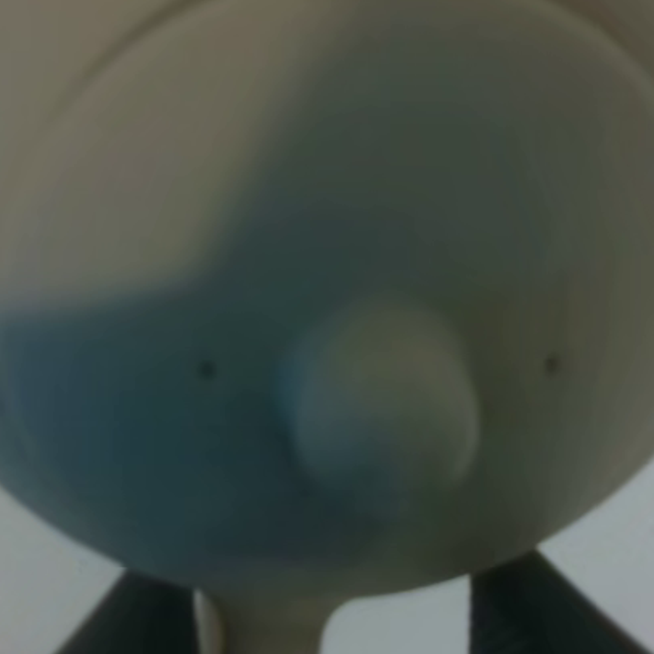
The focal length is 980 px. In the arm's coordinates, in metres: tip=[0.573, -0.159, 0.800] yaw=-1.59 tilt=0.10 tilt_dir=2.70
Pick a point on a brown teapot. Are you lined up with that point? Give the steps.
Brown teapot: pixel (304, 193)
Going straight down, the gripper lands at: (311, 580)
Offset right in the image ≈ -0.002 m
Offset up in the image ≈ 0.058 m
Image right, in the arm's axes = (cos(yaw), sin(yaw)) = (cos(-1.59), sin(-1.59)) = (-0.019, -1.000)
Image up, in the arm's axes = (-sin(yaw), cos(yaw)) = (1.000, -0.019)
Move = offset right × image right + offset up × image up = -0.002 × (-0.019, -1.000) + 0.058 × (1.000, -0.019) = (0.058, 0.001) m
New position = tip + move = (0.573, -0.159) + (0.058, 0.001) = (0.631, -0.158) m
Length of the move = √(0.058² + 0.001²) = 0.058 m
Lined up (within 0.02 m)? 0.058 ≥ 0.02, so no
